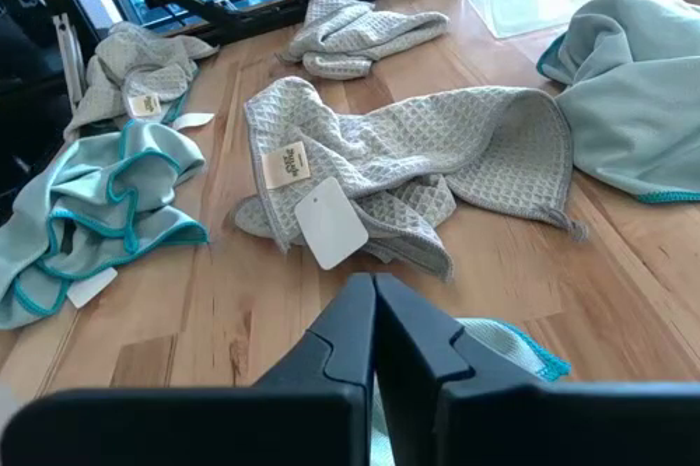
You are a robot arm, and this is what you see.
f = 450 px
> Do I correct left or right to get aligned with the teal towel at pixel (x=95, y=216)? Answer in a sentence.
Horizontally, the teal towel at pixel (x=95, y=216) is offset from the gripper to the left.
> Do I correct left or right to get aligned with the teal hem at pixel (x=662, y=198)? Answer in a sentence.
Horizontally, the teal hem at pixel (x=662, y=198) is offset from the gripper to the right.
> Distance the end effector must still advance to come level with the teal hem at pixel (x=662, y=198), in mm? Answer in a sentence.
Projected onto the approach axis, the distance from the fingertips to the teal hem at pixel (x=662, y=198) comes to 151 mm.
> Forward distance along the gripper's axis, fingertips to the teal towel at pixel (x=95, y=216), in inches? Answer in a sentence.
Measured along the approach axis, the fingertips are short of the teal towel at pixel (x=95, y=216) by 9.2 in.
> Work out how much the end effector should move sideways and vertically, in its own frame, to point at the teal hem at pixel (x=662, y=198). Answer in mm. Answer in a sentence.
To line the gripper up with the teal hem at pixel (x=662, y=198) in its own frame, it should move 179 mm right and 26 mm down.
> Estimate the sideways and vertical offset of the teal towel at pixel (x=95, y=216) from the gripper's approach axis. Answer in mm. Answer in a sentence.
Aligning the claw with the teal towel at pixel (x=95, y=216) in gripper coordinates takes 198 mm left and 69 mm down.
